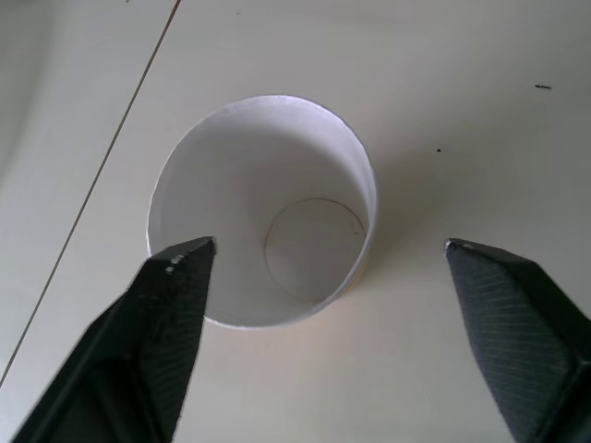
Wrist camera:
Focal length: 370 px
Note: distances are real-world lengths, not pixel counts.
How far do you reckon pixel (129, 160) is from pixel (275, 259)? About 121 millimeters apart.
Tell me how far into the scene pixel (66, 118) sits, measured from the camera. Close to 257 millimeters.
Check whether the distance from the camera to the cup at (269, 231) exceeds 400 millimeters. No.
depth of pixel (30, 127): It's about 264 millimeters away.
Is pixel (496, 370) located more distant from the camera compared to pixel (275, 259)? No.
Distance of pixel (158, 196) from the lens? 127 millimeters or so.
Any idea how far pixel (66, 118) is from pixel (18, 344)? My estimate is 157 millimeters.
